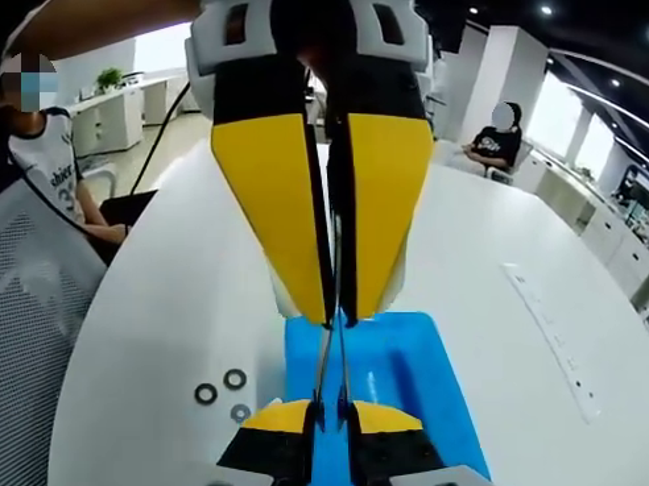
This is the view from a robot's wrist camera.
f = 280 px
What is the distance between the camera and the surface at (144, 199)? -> Somewhere near 77.3cm.
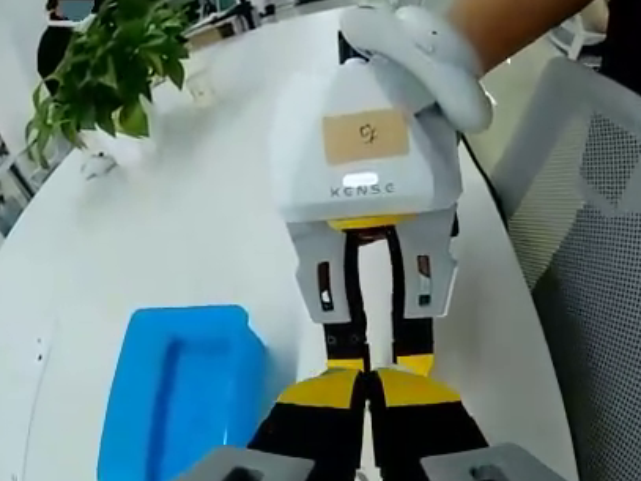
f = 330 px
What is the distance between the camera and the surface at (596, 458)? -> Somewhere near 14.7cm.
